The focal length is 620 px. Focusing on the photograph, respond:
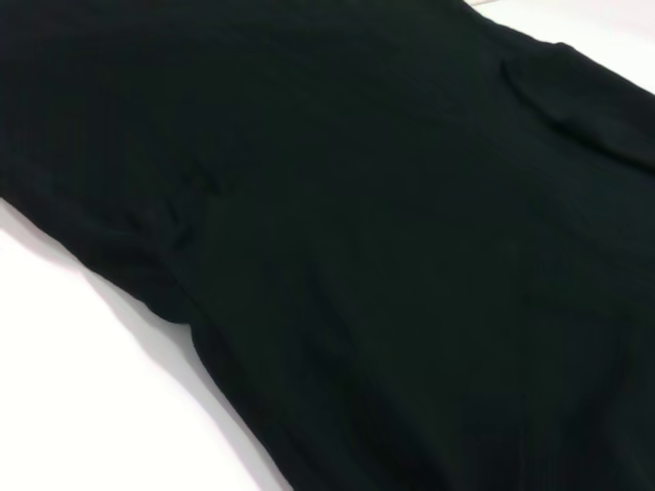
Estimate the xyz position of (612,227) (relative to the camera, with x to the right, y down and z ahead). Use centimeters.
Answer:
(18.1, -1.3, 39.0)

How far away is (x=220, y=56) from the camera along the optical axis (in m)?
0.461

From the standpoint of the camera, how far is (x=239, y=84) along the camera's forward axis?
440 millimetres

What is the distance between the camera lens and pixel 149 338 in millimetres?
268

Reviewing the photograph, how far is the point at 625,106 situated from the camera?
1.619 feet

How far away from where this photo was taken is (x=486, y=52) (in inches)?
21.50

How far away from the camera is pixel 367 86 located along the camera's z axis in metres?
0.468

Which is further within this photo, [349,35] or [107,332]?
[349,35]

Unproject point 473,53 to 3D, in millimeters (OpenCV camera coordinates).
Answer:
(131, -169, 540)

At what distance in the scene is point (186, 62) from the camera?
44.6 cm

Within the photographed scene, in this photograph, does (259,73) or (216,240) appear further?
(259,73)

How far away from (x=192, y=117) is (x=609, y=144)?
0.297 meters

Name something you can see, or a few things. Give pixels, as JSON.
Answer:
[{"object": "black shirt", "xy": [409, 256]}]

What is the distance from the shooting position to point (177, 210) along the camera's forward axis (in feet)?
1.100

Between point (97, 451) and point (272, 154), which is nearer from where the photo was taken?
point (97, 451)

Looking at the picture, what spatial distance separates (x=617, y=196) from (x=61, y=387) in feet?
1.170

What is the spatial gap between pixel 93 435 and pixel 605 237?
1.001ft

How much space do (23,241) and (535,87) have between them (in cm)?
39.5
